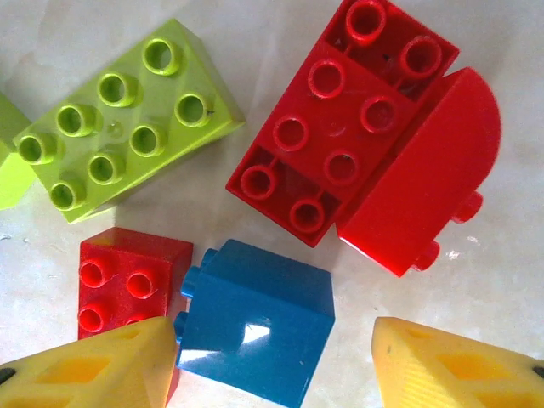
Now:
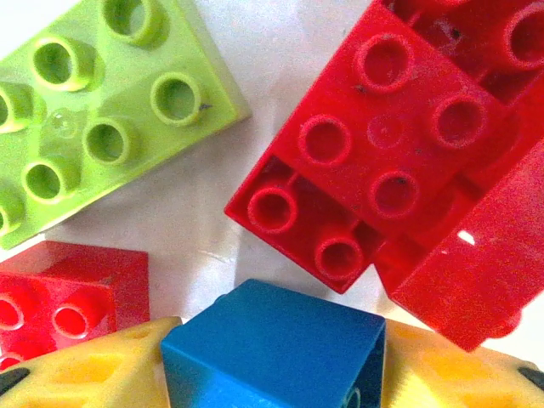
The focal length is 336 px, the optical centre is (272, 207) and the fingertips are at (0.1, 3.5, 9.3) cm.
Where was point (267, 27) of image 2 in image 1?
[256, 60]
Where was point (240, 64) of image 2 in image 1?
[238, 86]
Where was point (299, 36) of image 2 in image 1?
[278, 65]
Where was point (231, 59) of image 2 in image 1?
[231, 84]
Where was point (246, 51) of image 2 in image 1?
[242, 77]
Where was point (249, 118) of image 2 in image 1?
[245, 124]
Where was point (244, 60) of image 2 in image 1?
[240, 84]
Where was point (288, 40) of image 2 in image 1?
[271, 68]
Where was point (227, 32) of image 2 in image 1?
[228, 65]
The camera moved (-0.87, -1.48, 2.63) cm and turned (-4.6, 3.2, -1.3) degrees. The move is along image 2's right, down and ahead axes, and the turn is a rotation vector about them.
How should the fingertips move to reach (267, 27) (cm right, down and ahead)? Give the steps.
Match in image 1: (256, 60)
Lens distortion: small
Corrected for the turn = (256, 60) rotated by (4.6, -3.2, 1.3) degrees = (240, 25)
Disparity in x = 240 - 267 = -27 px
Pixels from centre = 240 - 272 = -32 px
Depth = (focal length * move right - pixels from centre * move ahead) / disparity = (336 * (-0.87) - (-32) * 2.63) / (-27) = (-292.32 - (-84.16)) / (-27) = -208.16 / (-27) = 7.7 cm
Right of the camera = (x - centre x) * depth / focal length = (267 - 272) * 7.7 / 336 = -0.1 cm
Down from the camera = (y - centre y) * depth / focal length = (27 - 207) * 7.7 / 336 = -4.1 cm
From the fingertips = (right, down, depth) - fingertips = (-0.1, -4.1, 7.7) - (0.1, 3.5, 9.3) = (-0.2, -7.6, -1.6) cm
If I closed now, would that point be between the fingertips? no
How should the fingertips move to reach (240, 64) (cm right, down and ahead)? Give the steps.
Match in image 1: (238, 86)
Lens distortion: small
Corrected for the turn = (238, 86) rotated by (4.6, -3.2, 1.3) degrees = (221, 53)
Disparity in x = 221 - 240 = -19 px
Pixels from centre = 221 - 272 = -51 px
Depth = (focal length * move right - pixels from centre * move ahead) / disparity = (336 * (-0.87) - (-51) * 2.63) / (-19) = (-292.32 - (-134.13)) / (-19) = -158.19 / (-19) = 8.3 cm
Right of the camera = (x - centre x) * depth / focal length = (240 - 272) * 8.3 / 336 = -0.8 cm
Down from the camera = (y - centre y) * depth / focal length = (64 - 207) * 8.3 / 336 = -3.5 cm
From the fingertips = (right, down, depth) - fingertips = (-0.8, -3.5, 8.3) - (0.1, 3.5, 9.3) = (-0.9, -7.0, -1.0) cm
If I closed now, would that point be between the fingertips? no
